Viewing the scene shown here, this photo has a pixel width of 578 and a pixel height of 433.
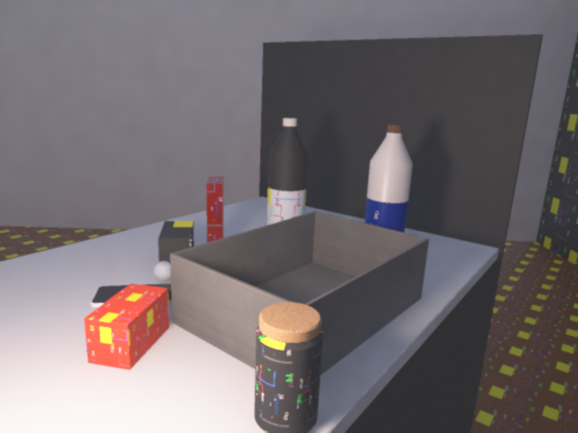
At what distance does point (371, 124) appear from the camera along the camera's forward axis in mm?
1314

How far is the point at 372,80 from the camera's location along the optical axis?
1.287m

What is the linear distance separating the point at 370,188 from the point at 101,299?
0.568m

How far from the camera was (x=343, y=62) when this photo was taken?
132.9 centimetres

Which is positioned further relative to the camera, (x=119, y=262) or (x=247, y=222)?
(x=247, y=222)

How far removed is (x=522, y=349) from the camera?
7.924ft

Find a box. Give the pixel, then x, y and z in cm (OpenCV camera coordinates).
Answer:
(126,326), at (-21.2, 14.3, 59.1)

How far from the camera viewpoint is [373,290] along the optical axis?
2.267 feet

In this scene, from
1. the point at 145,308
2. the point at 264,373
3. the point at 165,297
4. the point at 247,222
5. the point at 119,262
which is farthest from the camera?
the point at 247,222

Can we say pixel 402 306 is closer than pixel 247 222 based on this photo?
Yes

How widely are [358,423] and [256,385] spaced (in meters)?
1.204

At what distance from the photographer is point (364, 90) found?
130.7 centimetres

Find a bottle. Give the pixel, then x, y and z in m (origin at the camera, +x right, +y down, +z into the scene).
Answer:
[287,175], at (-0.003, -0.090, 0.995)

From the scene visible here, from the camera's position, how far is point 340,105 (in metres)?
1.361

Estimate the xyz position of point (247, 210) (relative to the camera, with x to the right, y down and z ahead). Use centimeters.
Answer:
(-13.2, -1.8, 142.6)

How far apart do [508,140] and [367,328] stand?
0.685 m

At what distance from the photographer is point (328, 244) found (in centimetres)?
97.7

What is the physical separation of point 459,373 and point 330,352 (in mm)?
844

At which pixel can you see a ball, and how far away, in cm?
(163, 271), 86.8 cm

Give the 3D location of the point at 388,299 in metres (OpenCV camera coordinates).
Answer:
(0.164, 0.137, 0.745)
